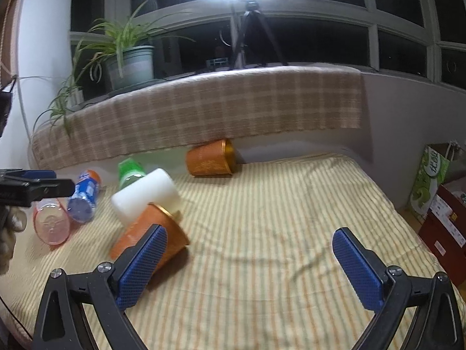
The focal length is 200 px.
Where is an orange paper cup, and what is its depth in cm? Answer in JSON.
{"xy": [213, 159], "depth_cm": 36.0}
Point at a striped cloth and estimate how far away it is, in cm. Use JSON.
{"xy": [259, 288], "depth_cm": 18.1}
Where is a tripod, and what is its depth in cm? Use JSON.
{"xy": [254, 14], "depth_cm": 35.8}
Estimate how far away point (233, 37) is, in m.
0.929
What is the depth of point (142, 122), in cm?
36.6
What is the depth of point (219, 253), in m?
0.229
